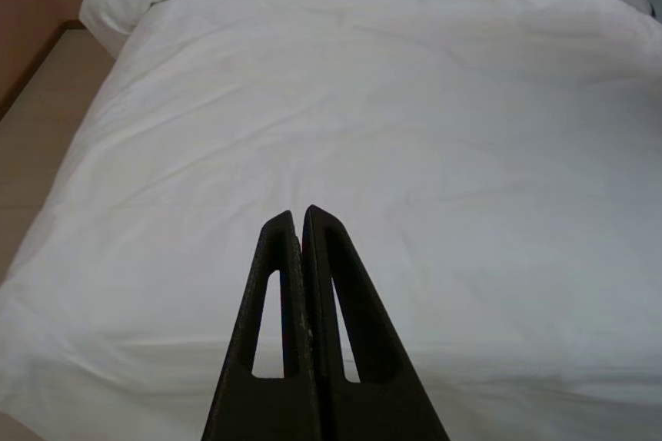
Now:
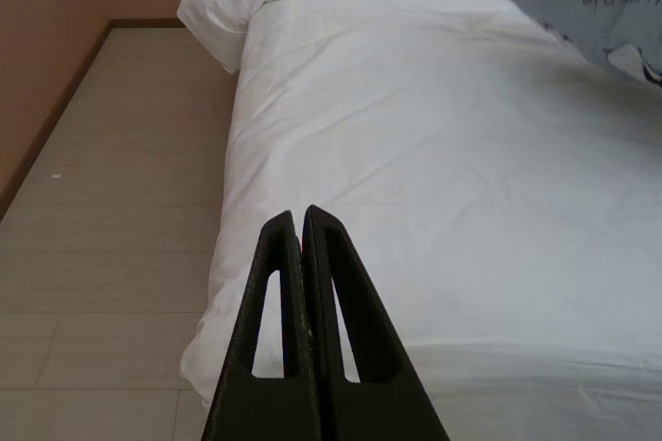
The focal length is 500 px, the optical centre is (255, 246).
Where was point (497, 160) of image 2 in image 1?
[302, 159]
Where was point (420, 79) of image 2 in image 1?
[265, 78]
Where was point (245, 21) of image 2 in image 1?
[135, 22]
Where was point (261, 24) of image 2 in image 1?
[142, 26]
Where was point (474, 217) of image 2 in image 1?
[253, 217]
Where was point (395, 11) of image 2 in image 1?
[274, 9]
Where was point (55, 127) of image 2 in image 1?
out of view
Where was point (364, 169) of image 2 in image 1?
[167, 170]
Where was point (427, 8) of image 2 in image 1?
[306, 5]
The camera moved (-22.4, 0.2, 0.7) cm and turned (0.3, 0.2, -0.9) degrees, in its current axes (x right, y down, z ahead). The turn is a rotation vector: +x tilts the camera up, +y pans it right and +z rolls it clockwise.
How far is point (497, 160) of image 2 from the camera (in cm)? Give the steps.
Match in image 1: (302, 159)
Lens distortion: small
With the camera's turn undone = (302, 159) rotated by (-0.3, -0.2, 0.9) degrees = (302, 162)
Parallax in x = 302 - 497 = -195 px
Pixels from centre = 302 - 255 = 47 px
Depth = (focal length × move right - pixels from centre × move ahead) / parallax = (500 × (-22.4) - 47 × 0.7) / (-195) = (-11200 - 32.9) / (-195) = -11232.9 / (-195) = 57.6 cm
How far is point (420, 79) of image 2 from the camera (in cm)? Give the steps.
Match in image 1: (265, 78)
Lens distortion: small
With the camera's turn undone = (265, 78) rotated by (-0.3, -0.2, 0.9) degrees = (266, 81)
Parallax in x = 266 - 420 = -154 px
Pixels from centre = 266 - 255 = 11 px
Depth = (focal length × move right - pixels from centre × move ahead) / parallax = (500 × (-22.4) - 11 × 0.7) / (-154) = (-11200 - 7.7) / (-154) = -11207.7 / (-154) = 72.8 cm
